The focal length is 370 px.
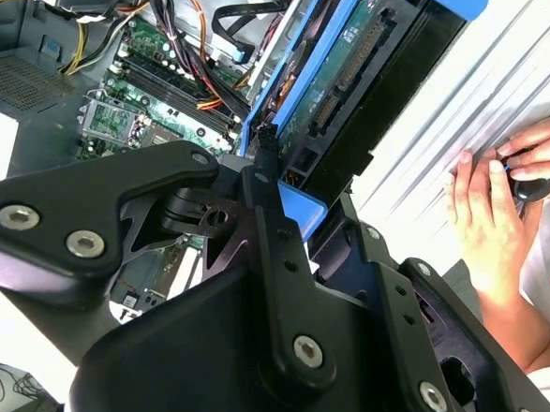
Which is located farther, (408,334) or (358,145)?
(358,145)

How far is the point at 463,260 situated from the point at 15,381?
2356 mm

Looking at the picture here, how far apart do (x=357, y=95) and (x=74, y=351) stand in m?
0.10

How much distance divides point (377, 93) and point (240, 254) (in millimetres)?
67

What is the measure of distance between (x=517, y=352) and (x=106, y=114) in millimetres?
676

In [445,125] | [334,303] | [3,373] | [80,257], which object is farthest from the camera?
[3,373]

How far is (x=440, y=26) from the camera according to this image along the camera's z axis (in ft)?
0.34

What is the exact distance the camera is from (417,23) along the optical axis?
10.6 centimetres

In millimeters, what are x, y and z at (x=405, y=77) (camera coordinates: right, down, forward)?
(40, -39, 113)

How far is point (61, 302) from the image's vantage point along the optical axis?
2.50 inches

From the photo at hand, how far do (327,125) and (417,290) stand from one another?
2.33 inches

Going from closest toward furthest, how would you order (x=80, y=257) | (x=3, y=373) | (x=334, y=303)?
(x=80, y=257) < (x=334, y=303) < (x=3, y=373)

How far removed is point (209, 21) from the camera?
402 mm

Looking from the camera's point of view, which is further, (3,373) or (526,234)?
(3,373)

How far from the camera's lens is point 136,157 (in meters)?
0.09

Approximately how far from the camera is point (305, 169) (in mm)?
132

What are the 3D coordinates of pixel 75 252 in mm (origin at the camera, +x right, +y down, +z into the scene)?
(-34, 8, 63)

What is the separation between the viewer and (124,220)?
3.62 inches

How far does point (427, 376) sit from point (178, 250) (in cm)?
47.5

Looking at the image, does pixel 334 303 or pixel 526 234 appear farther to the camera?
pixel 526 234

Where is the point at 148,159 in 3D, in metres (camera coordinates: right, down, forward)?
(-0.033, -0.012, 0.095)

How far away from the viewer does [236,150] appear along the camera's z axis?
1.514 ft

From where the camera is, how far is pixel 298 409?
61 mm
